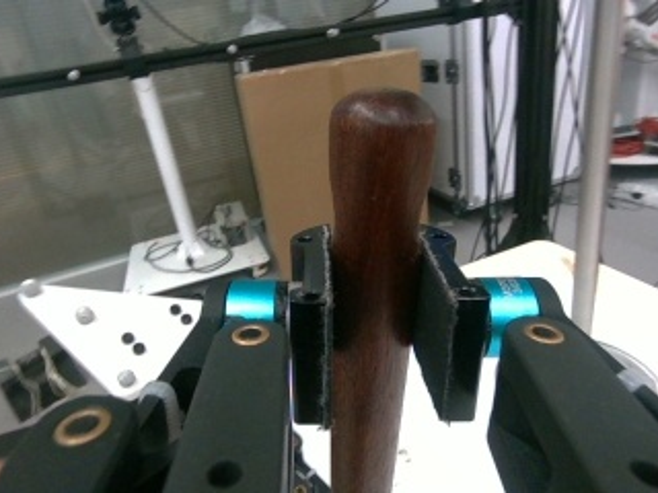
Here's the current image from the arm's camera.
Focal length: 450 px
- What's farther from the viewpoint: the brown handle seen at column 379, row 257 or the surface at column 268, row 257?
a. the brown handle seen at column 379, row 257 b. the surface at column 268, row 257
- b. the surface at column 268, row 257
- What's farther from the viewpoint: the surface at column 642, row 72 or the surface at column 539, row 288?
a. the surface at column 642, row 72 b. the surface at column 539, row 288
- a. the surface at column 642, row 72
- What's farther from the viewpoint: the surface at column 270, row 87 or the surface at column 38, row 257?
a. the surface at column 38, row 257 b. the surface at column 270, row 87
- a. the surface at column 38, row 257
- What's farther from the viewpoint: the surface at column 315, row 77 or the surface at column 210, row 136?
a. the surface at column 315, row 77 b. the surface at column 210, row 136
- b. the surface at column 210, row 136
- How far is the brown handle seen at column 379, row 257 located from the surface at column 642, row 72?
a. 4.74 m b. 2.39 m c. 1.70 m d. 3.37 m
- d. 3.37 m
